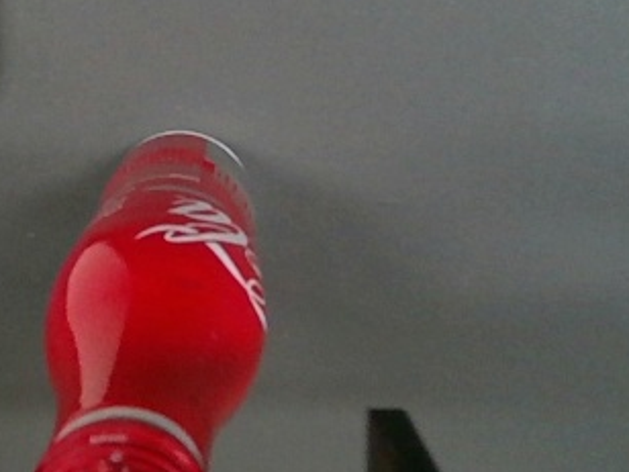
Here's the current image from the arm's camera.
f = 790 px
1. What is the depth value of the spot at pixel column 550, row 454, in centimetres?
around 34.0 centimetres
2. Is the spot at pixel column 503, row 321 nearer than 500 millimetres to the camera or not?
yes
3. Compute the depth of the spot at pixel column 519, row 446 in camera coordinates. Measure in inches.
around 13.3 inches
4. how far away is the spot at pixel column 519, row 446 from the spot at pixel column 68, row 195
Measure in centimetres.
around 20.3 centimetres
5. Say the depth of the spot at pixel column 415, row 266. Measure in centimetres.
around 30.6 centimetres
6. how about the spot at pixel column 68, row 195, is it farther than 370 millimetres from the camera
no
